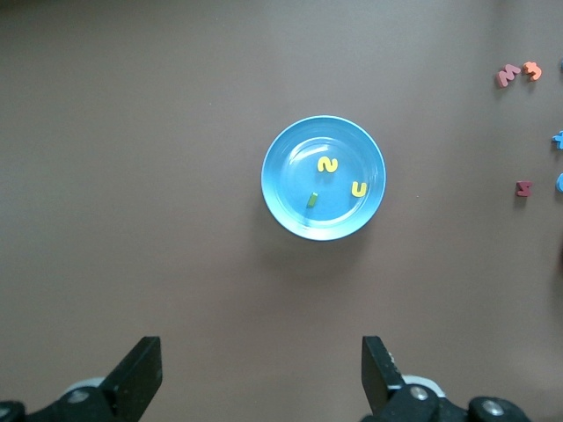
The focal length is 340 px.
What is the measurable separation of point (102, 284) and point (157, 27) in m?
0.434

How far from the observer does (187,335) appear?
59.3 centimetres

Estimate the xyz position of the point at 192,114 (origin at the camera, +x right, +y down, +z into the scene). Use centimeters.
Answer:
(-14.9, -16.3, 55.1)

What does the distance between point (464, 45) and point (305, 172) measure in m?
0.327

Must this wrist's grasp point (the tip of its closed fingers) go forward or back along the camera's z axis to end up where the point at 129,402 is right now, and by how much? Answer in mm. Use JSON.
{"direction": "back", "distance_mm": 44}

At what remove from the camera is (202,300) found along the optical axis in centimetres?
58.6

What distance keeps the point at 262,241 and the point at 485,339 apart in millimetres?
431

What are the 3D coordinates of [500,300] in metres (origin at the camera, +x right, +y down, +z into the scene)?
(0.379, 0.149, 0.591)

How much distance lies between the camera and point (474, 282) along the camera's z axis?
0.587 m

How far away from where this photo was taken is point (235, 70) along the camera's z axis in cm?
54.4

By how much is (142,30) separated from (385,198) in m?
0.477

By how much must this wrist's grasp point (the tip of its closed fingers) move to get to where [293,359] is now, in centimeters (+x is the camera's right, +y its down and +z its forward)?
(2.6, 19.2, 43.5)

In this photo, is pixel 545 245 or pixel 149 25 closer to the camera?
pixel 149 25

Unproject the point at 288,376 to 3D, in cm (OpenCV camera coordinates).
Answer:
(0.8, 28.8, 60.3)

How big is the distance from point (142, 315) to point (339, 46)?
21.93 inches

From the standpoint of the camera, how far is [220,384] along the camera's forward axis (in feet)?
1.982

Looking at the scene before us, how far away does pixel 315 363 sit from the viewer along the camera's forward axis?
60.1 centimetres

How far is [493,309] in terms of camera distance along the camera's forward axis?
593 millimetres

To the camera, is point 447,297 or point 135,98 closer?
point 135,98

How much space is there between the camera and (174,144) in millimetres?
557

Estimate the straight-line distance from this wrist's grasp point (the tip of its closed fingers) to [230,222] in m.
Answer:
0.418

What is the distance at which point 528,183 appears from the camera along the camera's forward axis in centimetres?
56.3

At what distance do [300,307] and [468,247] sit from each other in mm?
306

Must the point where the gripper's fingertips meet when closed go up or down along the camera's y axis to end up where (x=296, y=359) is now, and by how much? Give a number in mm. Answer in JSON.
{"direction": "down", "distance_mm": 192}
